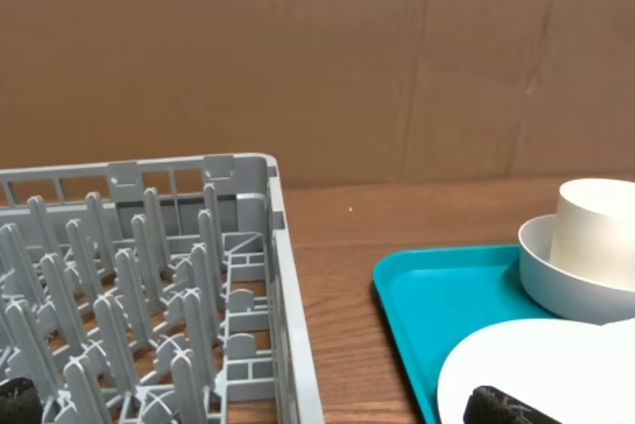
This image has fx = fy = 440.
Should the operator aim the camera further left or right to push the cup @ 622,217 out of the frame sooner? Left
Suppose the cup @ 622,217 gets bumped rightward in the photo. Does that move it toward the centre? No
Before grasping, the arm should get the white plate @ 594,374 into the image centre. Should the camera yaw left or right? Right
